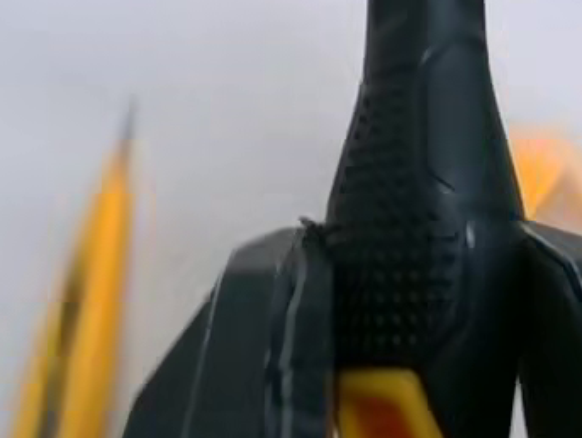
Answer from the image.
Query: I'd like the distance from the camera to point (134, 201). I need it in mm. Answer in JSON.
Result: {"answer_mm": 166}
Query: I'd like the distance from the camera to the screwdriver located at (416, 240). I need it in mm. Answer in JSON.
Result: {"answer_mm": 77}
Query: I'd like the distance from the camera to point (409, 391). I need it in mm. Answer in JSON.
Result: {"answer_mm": 73}
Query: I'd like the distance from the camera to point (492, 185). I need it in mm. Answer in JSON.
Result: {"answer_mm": 78}
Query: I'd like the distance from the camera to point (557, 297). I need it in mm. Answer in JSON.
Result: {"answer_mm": 66}
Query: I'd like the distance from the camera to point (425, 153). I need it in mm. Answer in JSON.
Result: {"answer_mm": 79}
